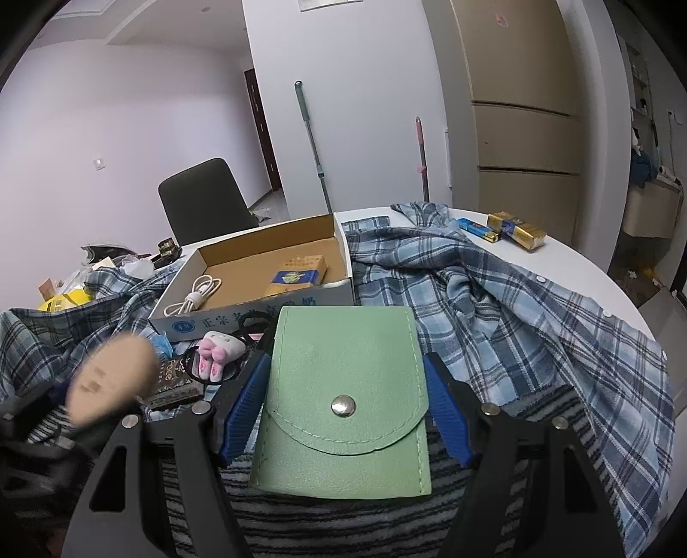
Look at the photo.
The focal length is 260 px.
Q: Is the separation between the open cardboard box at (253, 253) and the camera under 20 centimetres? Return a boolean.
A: false
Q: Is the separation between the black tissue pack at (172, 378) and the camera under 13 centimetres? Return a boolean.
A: false
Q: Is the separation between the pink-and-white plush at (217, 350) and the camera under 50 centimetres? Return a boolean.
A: true
